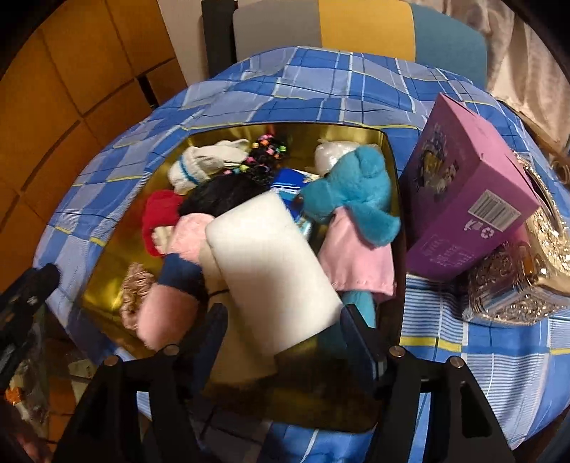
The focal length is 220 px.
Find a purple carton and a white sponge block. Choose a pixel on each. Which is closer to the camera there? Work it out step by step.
Purple carton: at (467, 193), depth: about 8.1 cm
White sponge block: at (281, 291), depth: about 12.2 cm
Depths: 8.1 < 12.2
Closer to the camera: purple carton
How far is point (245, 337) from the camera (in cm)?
13.0
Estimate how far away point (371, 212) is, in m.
0.125
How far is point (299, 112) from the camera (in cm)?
34.9
